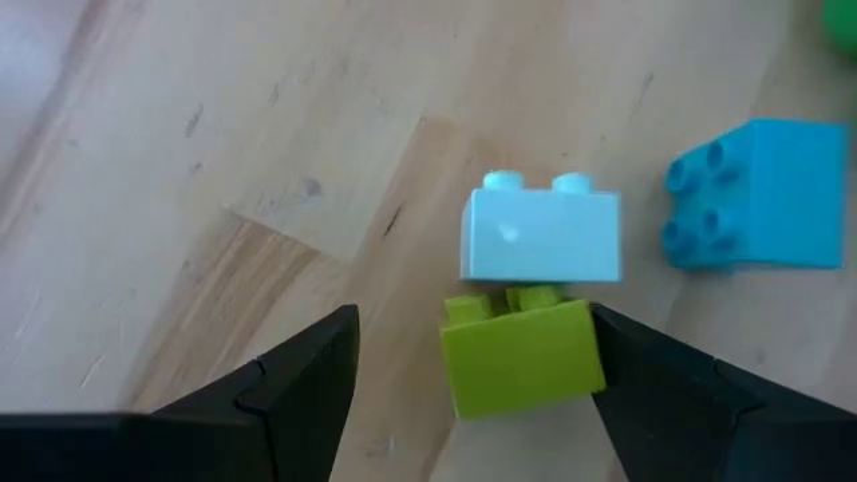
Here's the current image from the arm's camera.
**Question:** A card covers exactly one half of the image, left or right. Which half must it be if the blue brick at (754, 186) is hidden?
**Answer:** right

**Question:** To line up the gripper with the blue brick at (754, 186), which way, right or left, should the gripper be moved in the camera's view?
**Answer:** right

